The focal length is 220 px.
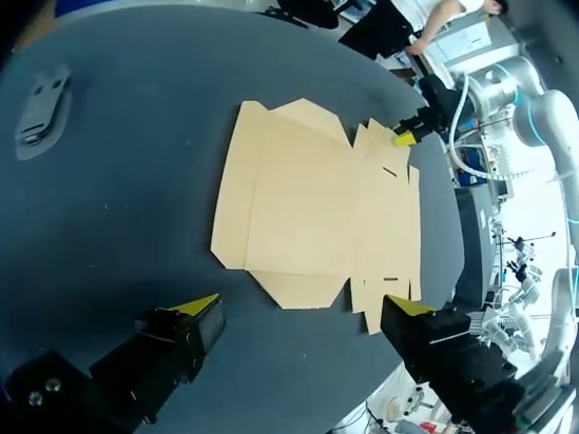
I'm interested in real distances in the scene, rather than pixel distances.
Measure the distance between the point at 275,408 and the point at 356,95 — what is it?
0.52 metres

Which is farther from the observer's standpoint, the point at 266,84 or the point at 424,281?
the point at 424,281

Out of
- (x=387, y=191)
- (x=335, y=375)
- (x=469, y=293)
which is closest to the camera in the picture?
(x=335, y=375)

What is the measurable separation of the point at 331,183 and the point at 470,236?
1130mm

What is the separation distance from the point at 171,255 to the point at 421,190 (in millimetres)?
506

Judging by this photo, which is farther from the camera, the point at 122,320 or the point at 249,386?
the point at 249,386

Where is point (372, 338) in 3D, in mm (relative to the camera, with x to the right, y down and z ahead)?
(127, 189, 290)

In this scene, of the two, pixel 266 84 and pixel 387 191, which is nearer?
pixel 266 84

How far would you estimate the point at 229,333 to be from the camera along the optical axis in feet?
0.61

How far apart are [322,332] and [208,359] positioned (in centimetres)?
13.9

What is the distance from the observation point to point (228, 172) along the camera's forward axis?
214mm

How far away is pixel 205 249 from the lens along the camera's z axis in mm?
192

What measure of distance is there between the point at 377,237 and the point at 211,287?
250 millimetres

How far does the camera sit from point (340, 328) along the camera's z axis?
0.851ft

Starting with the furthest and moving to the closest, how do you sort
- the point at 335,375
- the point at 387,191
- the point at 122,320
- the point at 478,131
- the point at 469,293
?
the point at 478,131, the point at 469,293, the point at 387,191, the point at 335,375, the point at 122,320

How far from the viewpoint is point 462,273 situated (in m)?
0.97

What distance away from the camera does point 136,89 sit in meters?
0.17

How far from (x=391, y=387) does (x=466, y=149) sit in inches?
154.21

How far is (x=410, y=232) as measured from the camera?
15.32 inches

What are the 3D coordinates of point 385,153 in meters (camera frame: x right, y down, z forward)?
(0.180, -0.122, 0.382)

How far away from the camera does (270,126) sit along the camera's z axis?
0.25 meters

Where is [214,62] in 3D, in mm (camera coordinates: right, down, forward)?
(-98, -197, 222)

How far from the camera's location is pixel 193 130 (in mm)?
201
